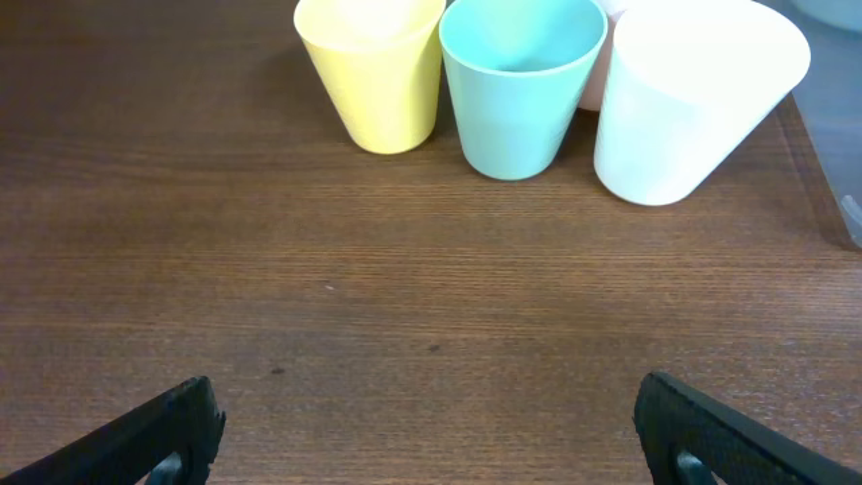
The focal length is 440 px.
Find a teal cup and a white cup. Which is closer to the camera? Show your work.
Teal cup: at (521, 45), depth ≈ 24.6 cm
White cup: at (710, 58), depth ≈ 19.4 cm
Comparison: 19.4 < 24.6
Closer to the camera: white cup
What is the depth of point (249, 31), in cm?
36.8
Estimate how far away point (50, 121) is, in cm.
32.7
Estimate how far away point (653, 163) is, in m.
0.21
